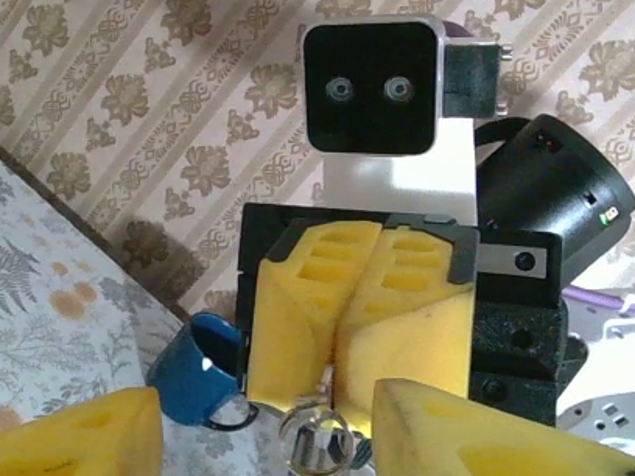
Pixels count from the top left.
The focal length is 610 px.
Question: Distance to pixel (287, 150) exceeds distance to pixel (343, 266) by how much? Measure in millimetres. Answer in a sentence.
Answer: Seen from the camera, pixel (287, 150) lies further off than pixel (343, 266) by about 610 millimeters.

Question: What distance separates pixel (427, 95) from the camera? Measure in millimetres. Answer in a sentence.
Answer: Pixel (427, 95) has a depth from the camera of 185 millimeters.

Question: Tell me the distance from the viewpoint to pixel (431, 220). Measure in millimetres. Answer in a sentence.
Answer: Pixel (431, 220) appears at a camera distance of 188 millimeters.

